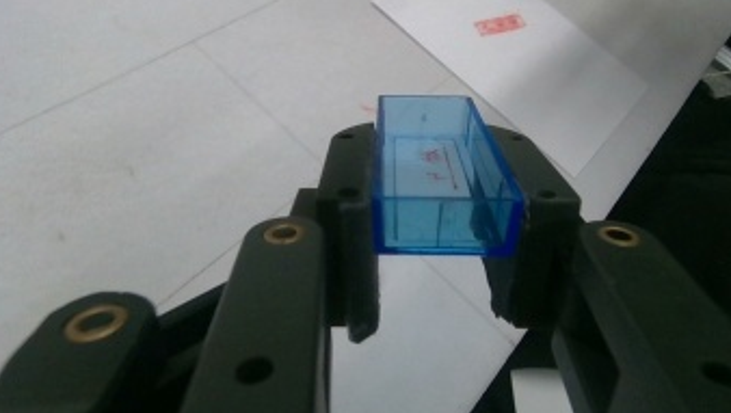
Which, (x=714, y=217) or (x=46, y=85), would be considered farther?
(x=714, y=217)

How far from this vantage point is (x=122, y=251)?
17.4 centimetres

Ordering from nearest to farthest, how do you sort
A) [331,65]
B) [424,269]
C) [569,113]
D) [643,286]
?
[643,286]
[424,269]
[331,65]
[569,113]

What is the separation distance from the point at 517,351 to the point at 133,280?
0.16 metres

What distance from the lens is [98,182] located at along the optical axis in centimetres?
18.4

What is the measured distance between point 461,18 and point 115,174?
7.93 inches

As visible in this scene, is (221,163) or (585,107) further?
(585,107)

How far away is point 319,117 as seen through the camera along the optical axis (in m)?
0.22

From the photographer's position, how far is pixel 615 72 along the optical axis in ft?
0.93

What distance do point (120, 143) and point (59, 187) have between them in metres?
0.03

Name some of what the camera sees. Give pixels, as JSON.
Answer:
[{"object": "clear blue stamp cap", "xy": [444, 176]}]

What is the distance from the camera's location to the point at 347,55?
0.24 meters

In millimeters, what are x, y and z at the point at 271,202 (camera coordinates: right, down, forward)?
(-38, -2, 195)

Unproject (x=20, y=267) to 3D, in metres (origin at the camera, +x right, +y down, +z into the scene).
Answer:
(-0.116, 0.021, 0.165)

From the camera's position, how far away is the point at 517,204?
8.4cm

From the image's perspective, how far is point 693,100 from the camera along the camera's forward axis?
315mm

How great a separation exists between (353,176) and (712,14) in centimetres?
38.8

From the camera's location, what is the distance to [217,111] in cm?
21.0
